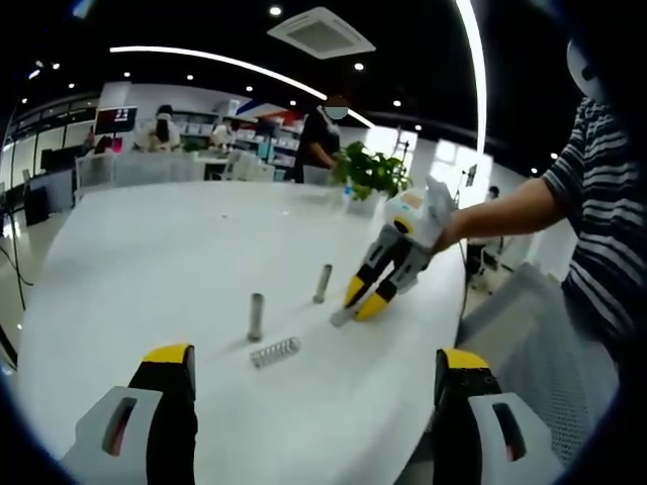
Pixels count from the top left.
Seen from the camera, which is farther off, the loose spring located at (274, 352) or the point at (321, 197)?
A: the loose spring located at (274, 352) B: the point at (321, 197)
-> B
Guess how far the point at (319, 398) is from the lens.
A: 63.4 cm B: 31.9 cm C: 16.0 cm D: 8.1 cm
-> C
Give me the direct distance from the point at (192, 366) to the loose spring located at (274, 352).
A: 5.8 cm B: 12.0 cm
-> B
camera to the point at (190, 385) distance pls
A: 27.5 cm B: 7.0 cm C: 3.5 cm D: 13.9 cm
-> B
